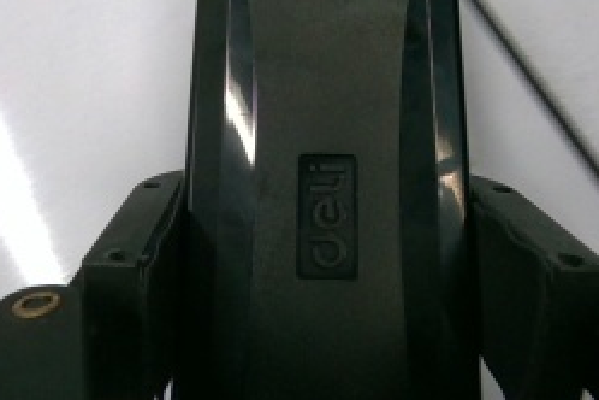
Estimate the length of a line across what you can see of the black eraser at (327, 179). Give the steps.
Real size ≈ 4.1 cm
Opposite edges: (188, 179), (465, 179)
Size in pixels = 465 - 188 = 277 px
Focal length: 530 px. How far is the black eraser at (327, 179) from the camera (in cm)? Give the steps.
Depth = focal length · real size / size in pixels = 530 · 4.1 / 277 = 7.8 cm
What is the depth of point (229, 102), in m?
0.082
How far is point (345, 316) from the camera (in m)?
0.072
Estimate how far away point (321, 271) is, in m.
0.074
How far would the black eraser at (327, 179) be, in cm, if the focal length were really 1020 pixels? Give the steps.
Depth = focal length · real size / size in pixels = 1020 · 4.1 / 277 = 15.1 cm
